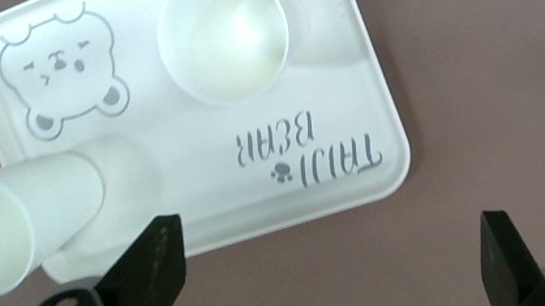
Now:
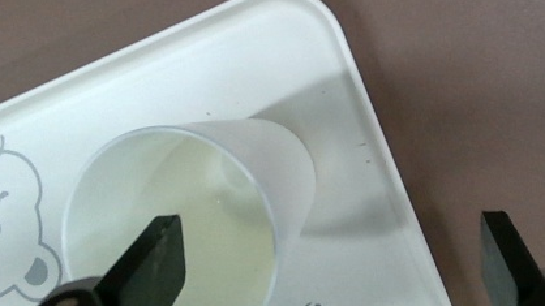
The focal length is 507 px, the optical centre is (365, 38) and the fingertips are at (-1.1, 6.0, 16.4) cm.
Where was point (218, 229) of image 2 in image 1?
[240, 58]
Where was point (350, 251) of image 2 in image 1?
[330, 76]
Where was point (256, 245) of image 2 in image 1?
[267, 68]
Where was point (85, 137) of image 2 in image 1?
[144, 1]
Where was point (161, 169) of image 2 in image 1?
[207, 12]
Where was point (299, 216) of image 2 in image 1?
[296, 53]
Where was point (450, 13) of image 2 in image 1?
out of view
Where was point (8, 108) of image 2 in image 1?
out of view
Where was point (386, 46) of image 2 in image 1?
out of view
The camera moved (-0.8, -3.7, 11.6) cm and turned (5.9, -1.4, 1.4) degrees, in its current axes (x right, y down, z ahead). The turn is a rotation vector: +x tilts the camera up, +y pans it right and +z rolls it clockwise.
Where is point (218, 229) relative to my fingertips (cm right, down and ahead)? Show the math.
Same point in image 1: (240, 58)
Lens distortion: small
With the camera's turn undone = (240, 58) rotated by (-5.9, 1.4, -1.4) degrees = (253, 113)
Disparity in y = 113 − 229 = -116 px
Pixels from centre = 113 − 38 = 75 px
Depth = (focal length × move down − pixels from centre × move ahead) / disparity = (507 × (-3.7) − 75 × 11.6) / (-116) = (-1875.9 − 870) / (-116) = -2745.9 / (-116) = 23.7 cm
Right of the camera = (x − centre x) × depth / focal length = (218 − 365) × 23.7 / 507 = -6.9 cm
Down from the camera = (y − centre y) × depth / focal length = (229 − 38) × 23.7 / 507 = 8.9 cm
From the fingertips = (right, down, depth) − fingertips = (-6.9, 8.9, 23.7) − (-1.1, 6.0, 16.4) = (-5.8, 2.9, 7.3) cm
Between the fingers? no
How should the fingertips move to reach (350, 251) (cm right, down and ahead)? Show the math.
Same point in image 1: (330, 76)
Lens distortion: small
With the camera's turn undone = (330, 76) rotated by (-5.9, 1.4, -1.4) degrees = (344, 130)
Disparity in y = 130 − 251 = -121 px
Pixels from centre = 130 − 38 = 92 px
Depth = (focal length × move down − pixels from centre × move ahead) / disparity = (507 × (-3.7) − 92 × 11.6) / (-121) = (-1875.9 − 1067.2) / (-121) = -2943.1 / (-121) = 24.3 cm
Right of the camera ≈ -0.8 cm
Down from the camera ≈ 10.4 cm
From the fingertips = (right, down, depth) − fingertips = (-0.8, 10.4, 24.3) − (-1.1, 6.0, 16.4) = (0.3, 4.4, 7.9) cm
Between the fingers? no
